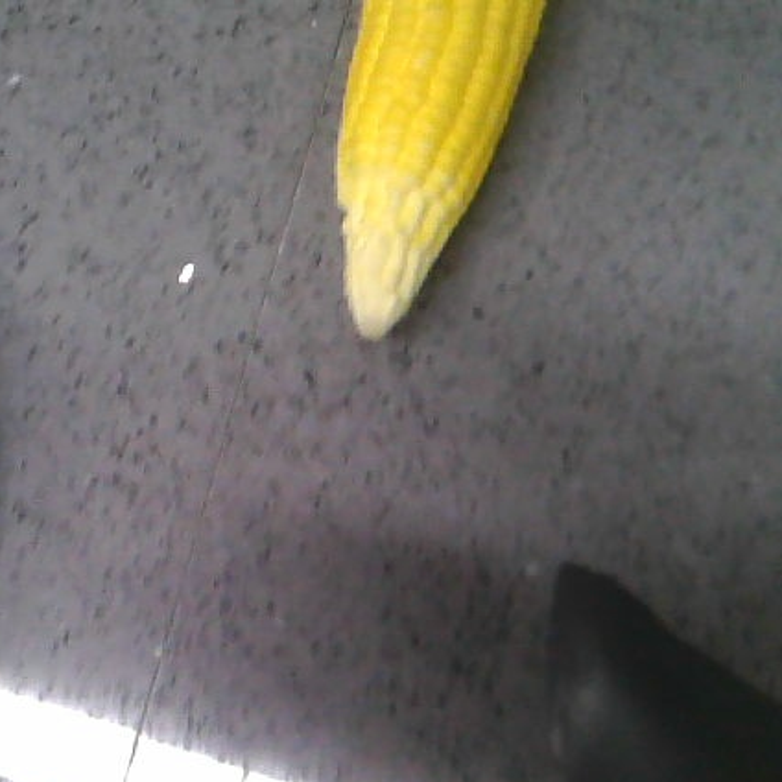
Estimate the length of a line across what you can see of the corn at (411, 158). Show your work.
Physical span: about 3.8 cm
Opposite edges: (338, 142), (482, 175)
Span in pixels = sqrt((482 - 338)^2 + (175 - 142)^2) = 148 px
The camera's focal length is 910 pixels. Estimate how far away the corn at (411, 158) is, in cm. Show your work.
Depth = focal length * physical span / span in pixels = 910 * 3.8 / 148 = 23.4 cm
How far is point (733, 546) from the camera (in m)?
0.236
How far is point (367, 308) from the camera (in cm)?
23.3
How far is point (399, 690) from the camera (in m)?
0.237
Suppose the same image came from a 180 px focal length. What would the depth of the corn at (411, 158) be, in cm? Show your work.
Depth = focal length * physical span / span in pixels = 180 * 3.8 / 148 = 4.6 cm
